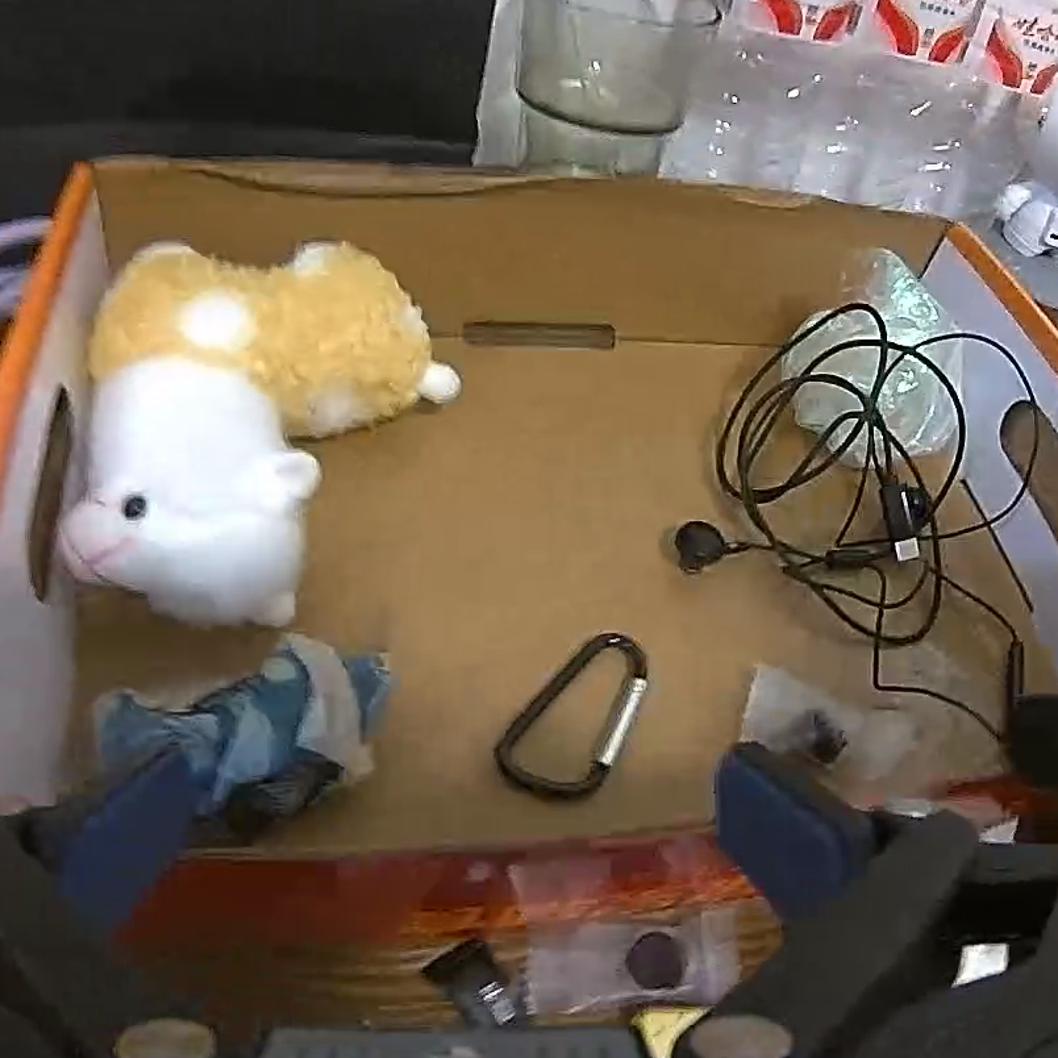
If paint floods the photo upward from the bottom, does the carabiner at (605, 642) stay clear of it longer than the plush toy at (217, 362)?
No.

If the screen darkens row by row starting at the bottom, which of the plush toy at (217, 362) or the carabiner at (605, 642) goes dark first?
The carabiner.

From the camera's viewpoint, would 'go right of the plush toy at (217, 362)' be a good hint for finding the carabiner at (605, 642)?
Yes.

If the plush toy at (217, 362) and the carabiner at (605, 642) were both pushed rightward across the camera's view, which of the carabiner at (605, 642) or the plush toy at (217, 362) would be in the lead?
The carabiner.

